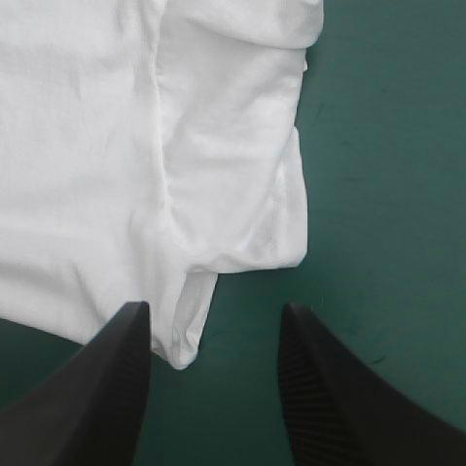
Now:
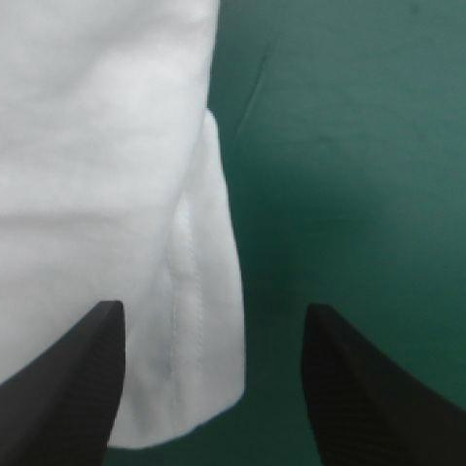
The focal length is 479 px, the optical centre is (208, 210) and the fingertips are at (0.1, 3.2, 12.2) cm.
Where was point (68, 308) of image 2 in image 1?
[228, 204]
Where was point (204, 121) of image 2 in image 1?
[293, 129]
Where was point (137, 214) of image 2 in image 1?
[262, 160]
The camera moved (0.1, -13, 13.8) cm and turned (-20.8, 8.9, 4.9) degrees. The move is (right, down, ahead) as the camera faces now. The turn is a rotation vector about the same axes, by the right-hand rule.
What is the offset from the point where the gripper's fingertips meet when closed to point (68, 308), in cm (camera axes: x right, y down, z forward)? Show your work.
In image 1: (228, 204)
Lens distortion: small
With the camera's turn undone = (228, 204) rotated by (20.8, -8.9, -4.9) degrees = (143, 22)
Disparity in y = 22 − 308 = -286 px
Pixels from centre = 22 − 210 = -188 px
Depth = (focal length × move down − pixels from centre × move ahead) ÷ disparity = (479 × (-13) − (-188) × 13.8) ÷ (-286) = (-6227 − (-2594.4)) ÷ (-286) = -3632.6 ÷ (-286) = 12.7 cm
Right of the camera = (x − centre x) × depth ÷ focal length = (68 − 208) × 12.7 ÷ 479 = -3.7 cm
Down from the camera = (y − centre y) × depth ÷ focal length = (308 − 210) × 12.7 ÷ 479 = 2.6 cm
Offset = (right, down, depth) − fingertips = (-3.7, 2.6, 12.7) − (0.1, 3.2, 12.2) = (-3.8, -0.6, 0.5) cm
Between the fingers? maybe
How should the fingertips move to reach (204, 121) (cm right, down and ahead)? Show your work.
In image 1: (293, 129)
Lens distortion: small
With the camera's turn undone = (293, 129) rotated by (20.8, -8.9, -4.9) degrees = (207, -73)
Disparity in y = -73 − 121 = -194 px
Pixels from centre = -73 − 210 = -283 px
Depth = (focal length × move down − pixels from centre × move ahead) ÷ disparity = (479 × (-13) − (-283) × 13.8) ÷ (-194) = (-6227 − (-3905.4)) ÷ (-194) = -2321.6 ÷ (-194) = 12.0 cm
Right of the camera = (x − centre x) × depth ÷ focal length = (204 − 208) × 12.0 ÷ 479 = -0.1 cm
Down from the camera = (y − centre y) × depth ÷ focal length = (121 − 210) × 12.0 ÷ 479 = -2.2 cm
Offset = (right, down, depth) − fingertips = (-0.1, -2.2, 12.0) − (0.1, 3.2, 12.2) = (-0.2, -5.4, -0.2) cm
Between the fingers? no
